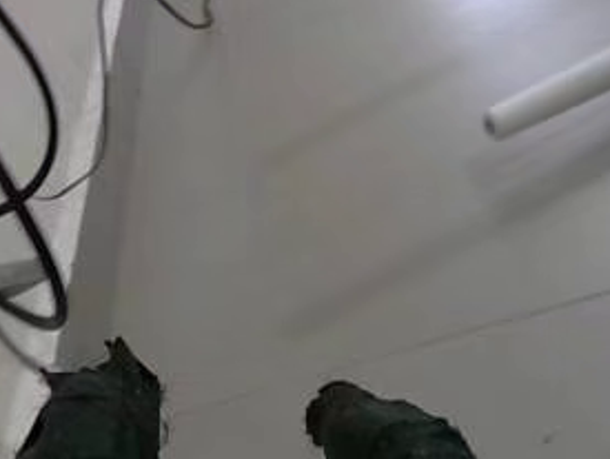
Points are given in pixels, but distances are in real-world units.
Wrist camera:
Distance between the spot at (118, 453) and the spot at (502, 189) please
They're about 66.2 centimeters apart.

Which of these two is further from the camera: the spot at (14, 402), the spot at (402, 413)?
The spot at (14, 402) is further away.

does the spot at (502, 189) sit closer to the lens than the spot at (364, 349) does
Nope

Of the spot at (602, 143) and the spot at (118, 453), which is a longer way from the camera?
the spot at (602, 143)

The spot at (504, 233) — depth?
I'd estimate 66.9 centimeters.

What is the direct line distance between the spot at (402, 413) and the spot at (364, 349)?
Straight line: 50.8 centimeters.

